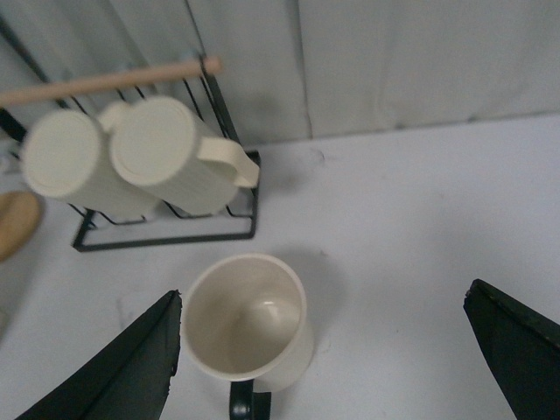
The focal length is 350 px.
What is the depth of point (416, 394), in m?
0.27
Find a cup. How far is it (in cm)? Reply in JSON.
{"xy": [246, 321], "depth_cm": 33.3}
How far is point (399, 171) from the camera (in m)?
0.41
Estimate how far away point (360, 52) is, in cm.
34.1
